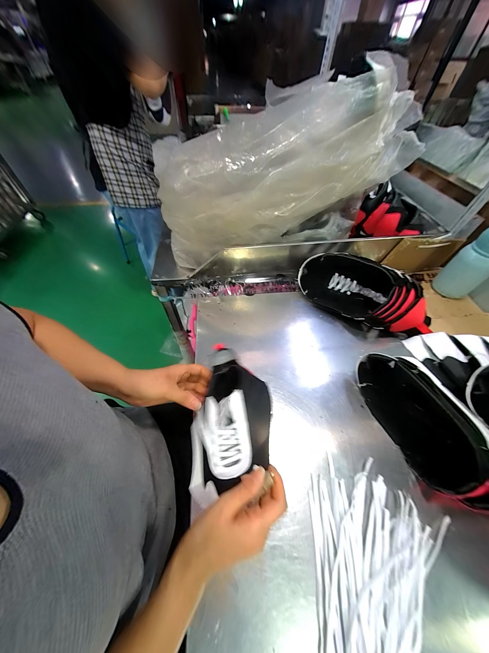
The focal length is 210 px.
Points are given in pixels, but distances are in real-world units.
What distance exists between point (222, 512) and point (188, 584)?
0.065m

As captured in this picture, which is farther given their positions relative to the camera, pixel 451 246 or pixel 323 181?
pixel 451 246

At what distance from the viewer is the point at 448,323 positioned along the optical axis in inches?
19.93

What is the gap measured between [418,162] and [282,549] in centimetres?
115.2

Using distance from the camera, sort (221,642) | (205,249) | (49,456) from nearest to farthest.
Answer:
(49,456) → (221,642) → (205,249)

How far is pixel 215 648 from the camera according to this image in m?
0.230

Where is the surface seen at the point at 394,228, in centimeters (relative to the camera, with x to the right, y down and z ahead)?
(43.2, -28.1, 60.5)

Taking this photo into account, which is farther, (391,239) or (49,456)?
(391,239)

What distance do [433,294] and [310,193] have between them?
0.444 metres

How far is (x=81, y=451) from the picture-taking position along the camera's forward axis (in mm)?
183

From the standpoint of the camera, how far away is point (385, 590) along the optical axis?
0.245 meters

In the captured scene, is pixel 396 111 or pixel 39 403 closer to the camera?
pixel 39 403

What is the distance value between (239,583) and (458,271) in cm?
74.1

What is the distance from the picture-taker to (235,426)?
309mm

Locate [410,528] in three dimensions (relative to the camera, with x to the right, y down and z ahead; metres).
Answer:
(0.225, 0.273, 0.285)

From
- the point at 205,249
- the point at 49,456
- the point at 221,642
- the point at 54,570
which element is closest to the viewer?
the point at 54,570

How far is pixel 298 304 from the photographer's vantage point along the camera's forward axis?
538 mm

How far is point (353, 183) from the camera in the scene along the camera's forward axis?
463 mm

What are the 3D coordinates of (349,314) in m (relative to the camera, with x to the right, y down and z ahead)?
(0.246, -0.028, 0.492)

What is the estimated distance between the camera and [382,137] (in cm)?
43.3

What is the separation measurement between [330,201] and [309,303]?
0.747 feet

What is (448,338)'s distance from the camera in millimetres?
355

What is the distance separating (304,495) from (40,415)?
13.44 inches
